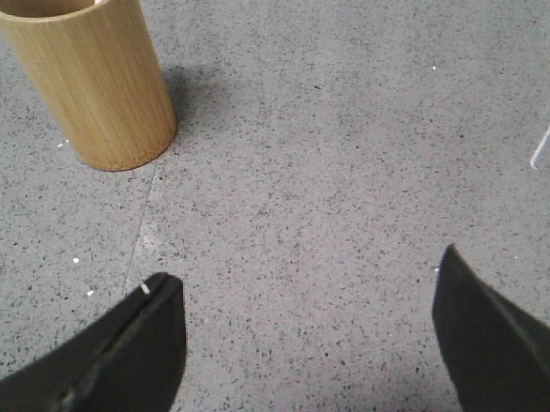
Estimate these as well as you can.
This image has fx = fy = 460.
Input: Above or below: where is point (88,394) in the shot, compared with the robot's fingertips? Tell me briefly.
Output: Point (88,394) appears below the robot's fingertips in the shot.
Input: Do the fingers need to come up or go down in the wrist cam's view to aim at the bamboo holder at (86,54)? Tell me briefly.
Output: It's up.
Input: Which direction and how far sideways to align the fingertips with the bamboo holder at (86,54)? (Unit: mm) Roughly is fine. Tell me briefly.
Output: For the bamboo holder at (86,54): 126 mm to the left.
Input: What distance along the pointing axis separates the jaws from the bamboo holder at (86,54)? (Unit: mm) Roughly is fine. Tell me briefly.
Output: About 177 mm, forward only.
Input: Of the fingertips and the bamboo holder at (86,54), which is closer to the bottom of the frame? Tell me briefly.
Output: The fingertips are closer to the bottom edge than the bamboo holder at (86,54).
